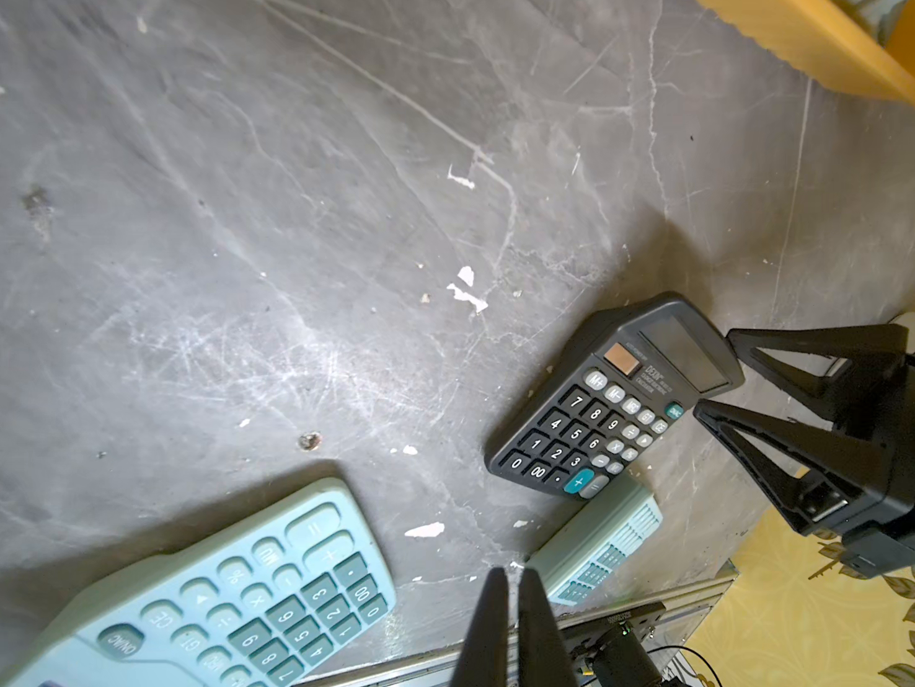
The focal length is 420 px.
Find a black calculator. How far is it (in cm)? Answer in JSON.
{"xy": [646, 358], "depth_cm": 24.2}
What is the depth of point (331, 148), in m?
0.14
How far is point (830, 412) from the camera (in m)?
0.25
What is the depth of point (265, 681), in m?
0.23
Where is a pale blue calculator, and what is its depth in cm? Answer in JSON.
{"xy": [191, 635], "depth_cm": 18.4}
